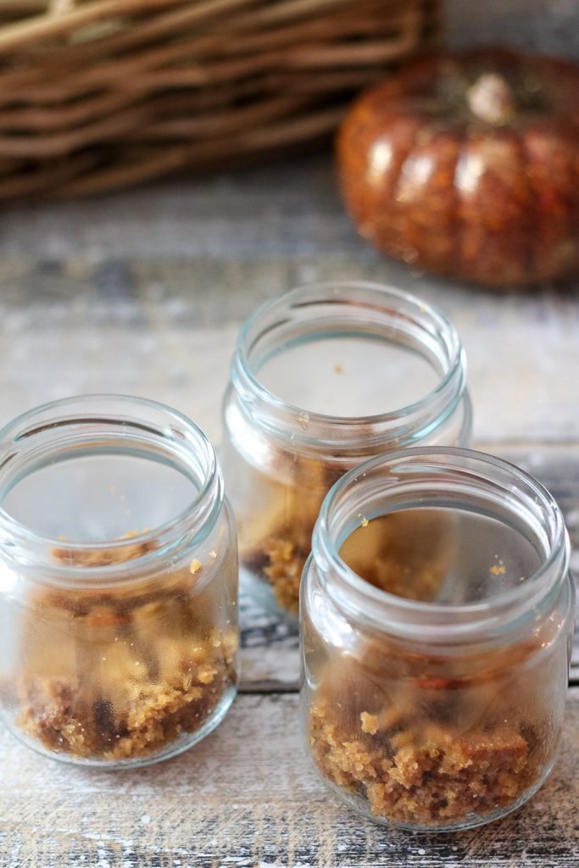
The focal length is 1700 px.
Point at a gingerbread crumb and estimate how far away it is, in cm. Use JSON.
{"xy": [120, 662], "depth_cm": 40.5}
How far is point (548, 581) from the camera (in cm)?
38.6
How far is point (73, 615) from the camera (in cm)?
40.0
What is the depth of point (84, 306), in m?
0.590
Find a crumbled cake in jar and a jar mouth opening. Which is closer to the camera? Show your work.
Crumbled cake in jar: pixel (428, 734), depth ≈ 39.0 cm
Jar mouth opening: pixel (431, 492), depth ≈ 42.9 cm
Depths: 39.0 < 42.9
Answer: crumbled cake in jar
